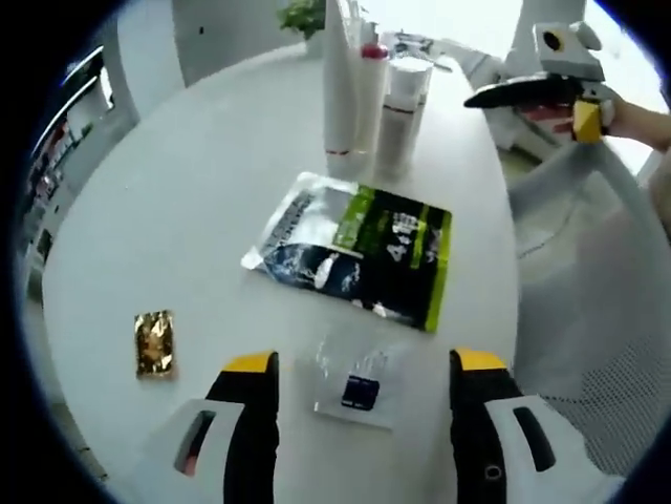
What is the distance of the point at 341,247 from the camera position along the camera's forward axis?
17.4 cm

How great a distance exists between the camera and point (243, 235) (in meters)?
0.180

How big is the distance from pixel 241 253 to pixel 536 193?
333 mm

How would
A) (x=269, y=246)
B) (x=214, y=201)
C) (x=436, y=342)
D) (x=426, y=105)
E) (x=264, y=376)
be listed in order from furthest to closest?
(x=426, y=105) > (x=214, y=201) > (x=269, y=246) > (x=436, y=342) > (x=264, y=376)

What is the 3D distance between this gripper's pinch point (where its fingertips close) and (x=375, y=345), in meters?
0.027

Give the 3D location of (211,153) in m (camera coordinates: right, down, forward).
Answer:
(-0.208, -0.150, 0.243)

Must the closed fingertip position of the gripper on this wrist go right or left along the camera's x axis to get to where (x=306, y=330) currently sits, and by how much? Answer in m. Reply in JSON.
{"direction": "left", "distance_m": 0.032}

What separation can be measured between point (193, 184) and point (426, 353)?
309mm

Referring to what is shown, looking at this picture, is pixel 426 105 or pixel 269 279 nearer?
pixel 269 279

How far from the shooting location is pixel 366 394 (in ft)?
0.418

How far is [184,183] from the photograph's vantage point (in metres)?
0.215

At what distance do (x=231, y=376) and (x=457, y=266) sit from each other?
180 millimetres

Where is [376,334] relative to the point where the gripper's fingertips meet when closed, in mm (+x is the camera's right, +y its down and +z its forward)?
(17, 2, 23)

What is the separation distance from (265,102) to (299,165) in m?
0.254

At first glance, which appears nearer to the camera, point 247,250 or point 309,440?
point 309,440

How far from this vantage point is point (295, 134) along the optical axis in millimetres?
260

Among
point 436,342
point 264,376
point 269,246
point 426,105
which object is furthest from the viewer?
point 426,105

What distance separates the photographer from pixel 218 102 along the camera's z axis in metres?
0.358

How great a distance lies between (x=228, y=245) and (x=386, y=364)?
0.163m

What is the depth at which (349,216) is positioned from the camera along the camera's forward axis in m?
0.189

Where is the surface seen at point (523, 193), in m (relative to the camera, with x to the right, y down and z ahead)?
(0.216, -0.083, 0.219)

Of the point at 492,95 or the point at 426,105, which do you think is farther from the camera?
the point at 426,105

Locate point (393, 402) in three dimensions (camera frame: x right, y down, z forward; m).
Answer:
(0.025, 0.096, 0.125)

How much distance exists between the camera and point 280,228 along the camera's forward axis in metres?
0.183

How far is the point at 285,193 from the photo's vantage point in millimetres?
204

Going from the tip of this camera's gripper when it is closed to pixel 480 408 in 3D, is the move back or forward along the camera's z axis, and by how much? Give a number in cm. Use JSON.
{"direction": "back", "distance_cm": 7.2}

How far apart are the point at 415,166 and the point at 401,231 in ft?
0.339
